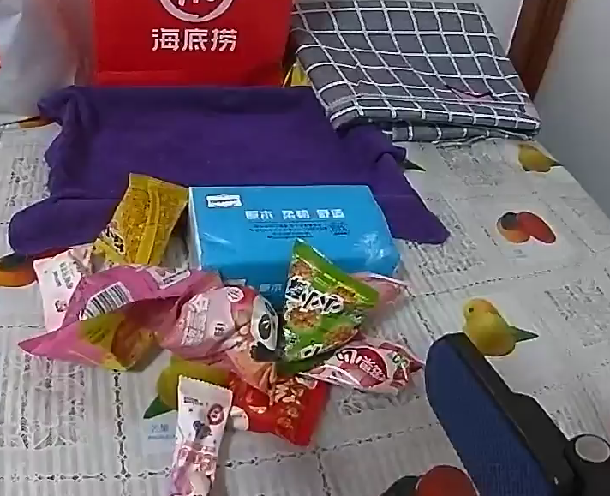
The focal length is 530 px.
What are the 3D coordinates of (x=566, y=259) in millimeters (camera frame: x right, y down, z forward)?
(285, 19, 521)

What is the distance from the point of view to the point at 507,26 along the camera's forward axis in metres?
0.808

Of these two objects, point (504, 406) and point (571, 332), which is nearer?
point (504, 406)

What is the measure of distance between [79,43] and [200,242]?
0.405 metres

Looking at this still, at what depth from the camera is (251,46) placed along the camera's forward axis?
57.1cm

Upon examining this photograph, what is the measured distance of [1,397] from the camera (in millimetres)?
298

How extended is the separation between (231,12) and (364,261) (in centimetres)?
32.4

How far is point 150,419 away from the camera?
316mm

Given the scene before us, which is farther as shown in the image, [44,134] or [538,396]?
[44,134]

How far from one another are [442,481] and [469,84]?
0.541m

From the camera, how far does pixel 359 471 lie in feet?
1.059

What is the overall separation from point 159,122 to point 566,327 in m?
0.475

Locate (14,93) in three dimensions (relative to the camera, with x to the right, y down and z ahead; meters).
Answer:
(-0.309, -0.163, 0.485)

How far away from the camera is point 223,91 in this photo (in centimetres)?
57.9

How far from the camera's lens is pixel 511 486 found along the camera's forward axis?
8.3cm

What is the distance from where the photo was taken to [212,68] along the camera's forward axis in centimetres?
57.5

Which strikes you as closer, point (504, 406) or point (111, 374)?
point (504, 406)

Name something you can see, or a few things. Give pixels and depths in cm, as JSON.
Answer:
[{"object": "pink crinkled wrapper", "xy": [123, 320], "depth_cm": 30.9}, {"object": "red packet", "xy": [290, 410], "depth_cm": 31.7}, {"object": "folded grey checked cloth", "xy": [415, 63], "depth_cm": 67.4}, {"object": "blue tissue pack", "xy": [290, 230], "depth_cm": 38.9}, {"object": "yellow packet", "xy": [136, 222], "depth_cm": 37.1}, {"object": "purple towel", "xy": [209, 145], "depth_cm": 54.7}]
